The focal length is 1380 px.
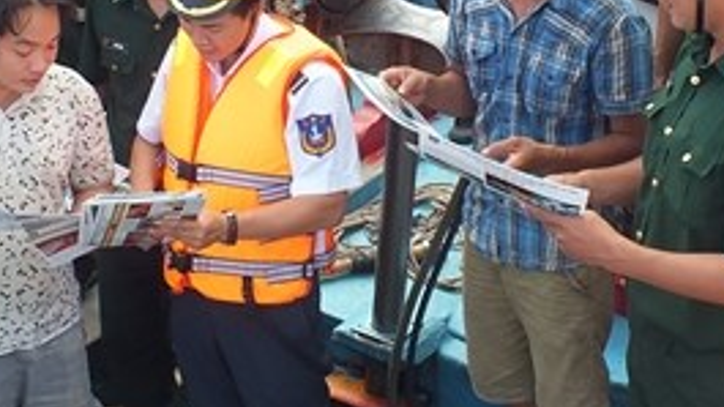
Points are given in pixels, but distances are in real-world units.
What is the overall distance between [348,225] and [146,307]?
1109 mm

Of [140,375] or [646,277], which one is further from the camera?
[140,375]

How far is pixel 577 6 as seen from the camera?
3.03 metres

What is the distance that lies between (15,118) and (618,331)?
1.99 meters

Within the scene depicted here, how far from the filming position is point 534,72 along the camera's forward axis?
10.1 feet

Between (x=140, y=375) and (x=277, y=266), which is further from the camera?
(x=140, y=375)

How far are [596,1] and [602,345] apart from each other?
83cm

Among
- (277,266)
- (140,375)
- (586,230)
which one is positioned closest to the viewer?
(586,230)

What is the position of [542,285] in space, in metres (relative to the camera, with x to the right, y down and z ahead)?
(0.42, 0.19, 3.23)

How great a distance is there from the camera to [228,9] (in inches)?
117

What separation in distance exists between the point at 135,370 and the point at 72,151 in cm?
89

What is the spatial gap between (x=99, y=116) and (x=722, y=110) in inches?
58.3

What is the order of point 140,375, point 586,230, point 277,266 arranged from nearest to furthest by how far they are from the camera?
point 586,230
point 277,266
point 140,375

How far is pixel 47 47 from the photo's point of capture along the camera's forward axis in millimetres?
3057

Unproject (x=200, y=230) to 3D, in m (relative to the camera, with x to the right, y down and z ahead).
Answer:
(-0.34, 0.06, 2.96)

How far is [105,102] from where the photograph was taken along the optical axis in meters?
3.97

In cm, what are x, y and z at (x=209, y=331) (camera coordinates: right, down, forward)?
(-36, 30, 329)

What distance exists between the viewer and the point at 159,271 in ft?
12.5

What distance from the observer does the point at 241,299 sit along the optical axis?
3208mm

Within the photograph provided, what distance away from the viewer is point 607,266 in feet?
8.90

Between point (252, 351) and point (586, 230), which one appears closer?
point (586, 230)

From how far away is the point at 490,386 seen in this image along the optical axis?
11.5 feet

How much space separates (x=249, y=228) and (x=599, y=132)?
2.70 feet
